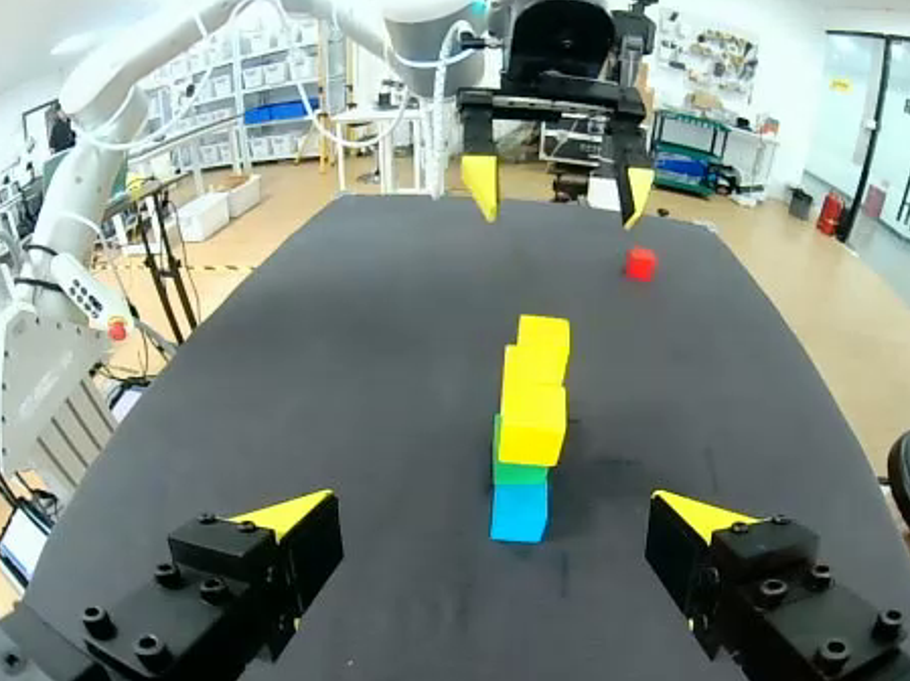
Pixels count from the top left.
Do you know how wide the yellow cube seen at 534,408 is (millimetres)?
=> approx. 31 millimetres
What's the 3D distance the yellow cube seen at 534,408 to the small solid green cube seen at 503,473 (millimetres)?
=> approx. 51 millimetres
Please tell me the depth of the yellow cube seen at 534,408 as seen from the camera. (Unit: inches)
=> approx. 8.1 inches
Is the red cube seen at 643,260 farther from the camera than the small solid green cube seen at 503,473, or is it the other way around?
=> the red cube
